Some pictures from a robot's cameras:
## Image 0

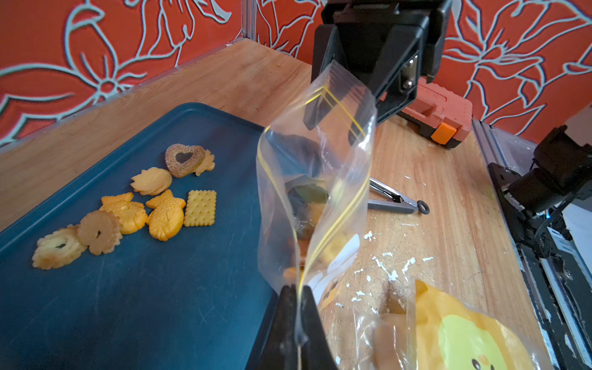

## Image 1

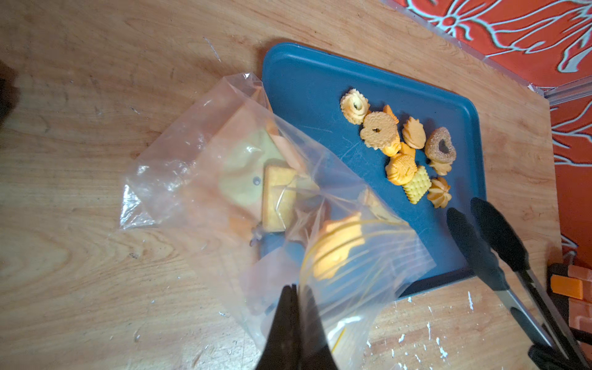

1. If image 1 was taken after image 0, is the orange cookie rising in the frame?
yes
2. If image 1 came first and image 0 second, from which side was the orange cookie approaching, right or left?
right
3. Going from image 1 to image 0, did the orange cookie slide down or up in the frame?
down
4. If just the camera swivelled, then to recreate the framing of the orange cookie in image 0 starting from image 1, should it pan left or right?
right
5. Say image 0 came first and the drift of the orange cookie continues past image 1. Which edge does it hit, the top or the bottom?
the top
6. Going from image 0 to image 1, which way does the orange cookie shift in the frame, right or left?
right
